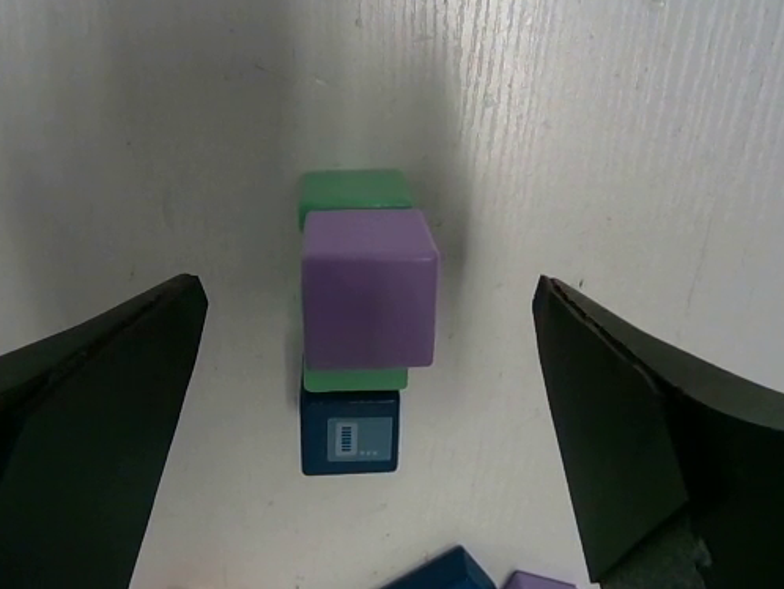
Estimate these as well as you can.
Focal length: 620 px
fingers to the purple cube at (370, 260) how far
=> 1.9 centimeters.
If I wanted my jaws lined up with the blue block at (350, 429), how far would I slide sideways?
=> 0.7 centimeters left.
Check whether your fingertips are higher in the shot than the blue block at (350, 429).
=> Yes.
